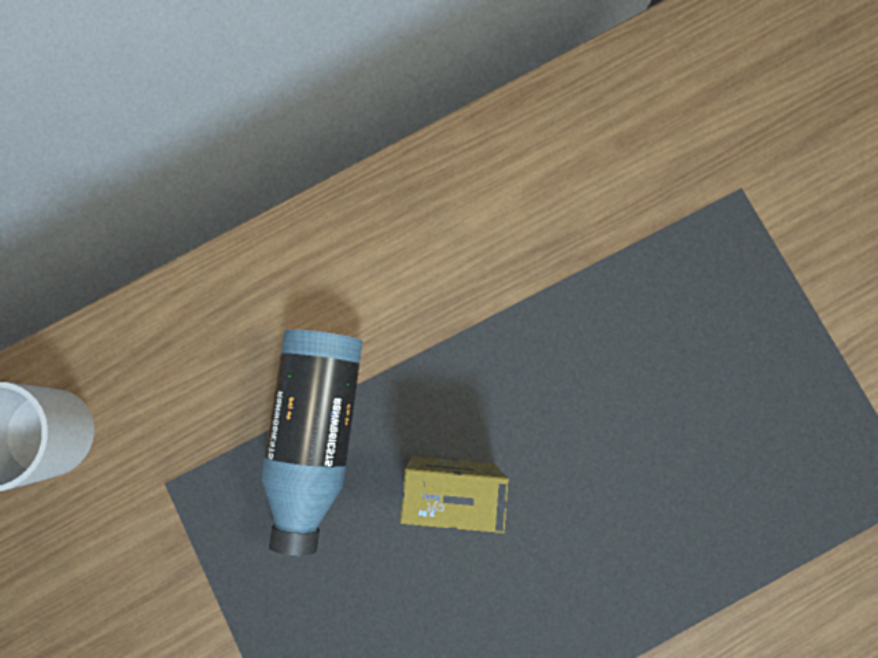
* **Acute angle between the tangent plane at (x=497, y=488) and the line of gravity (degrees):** 90
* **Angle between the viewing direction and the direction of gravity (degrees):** 7
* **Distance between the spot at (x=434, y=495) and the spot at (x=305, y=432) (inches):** 4
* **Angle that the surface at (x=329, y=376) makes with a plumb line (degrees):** 62
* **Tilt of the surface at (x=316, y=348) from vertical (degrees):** 87
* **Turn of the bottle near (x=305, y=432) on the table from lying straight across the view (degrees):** 83
